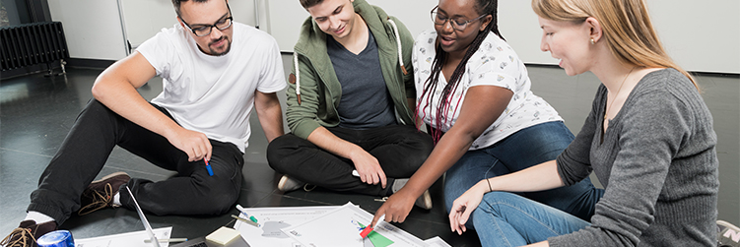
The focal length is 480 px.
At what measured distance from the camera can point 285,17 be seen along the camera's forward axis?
6.15 meters

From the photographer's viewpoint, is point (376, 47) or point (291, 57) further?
point (291, 57)

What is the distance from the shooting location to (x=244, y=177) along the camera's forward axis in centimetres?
215

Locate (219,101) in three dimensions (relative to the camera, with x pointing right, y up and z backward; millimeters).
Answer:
(-598, 86, -1898)

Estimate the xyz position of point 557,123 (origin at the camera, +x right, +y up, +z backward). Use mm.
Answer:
(660, 0, -1688)

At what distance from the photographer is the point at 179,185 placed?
172 centimetres

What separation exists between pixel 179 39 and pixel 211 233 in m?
0.75

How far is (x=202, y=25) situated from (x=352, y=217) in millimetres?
847

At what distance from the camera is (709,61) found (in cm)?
457

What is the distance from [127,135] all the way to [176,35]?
41 cm

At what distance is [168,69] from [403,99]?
0.91m

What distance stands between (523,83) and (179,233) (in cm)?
130

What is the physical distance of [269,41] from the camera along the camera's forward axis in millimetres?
1945

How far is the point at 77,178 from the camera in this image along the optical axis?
1585mm

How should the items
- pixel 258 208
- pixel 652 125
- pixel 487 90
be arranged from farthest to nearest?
1. pixel 258 208
2. pixel 487 90
3. pixel 652 125

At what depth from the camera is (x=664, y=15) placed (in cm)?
454

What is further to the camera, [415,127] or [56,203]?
[415,127]

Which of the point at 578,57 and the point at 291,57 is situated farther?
the point at 291,57

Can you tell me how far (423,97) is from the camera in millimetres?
1772

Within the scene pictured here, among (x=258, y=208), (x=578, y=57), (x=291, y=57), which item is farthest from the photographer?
(x=291, y=57)

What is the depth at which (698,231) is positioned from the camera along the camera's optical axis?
3.01 ft

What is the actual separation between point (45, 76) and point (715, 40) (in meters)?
6.48

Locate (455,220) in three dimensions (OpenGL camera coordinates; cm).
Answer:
(23, -26, -129)
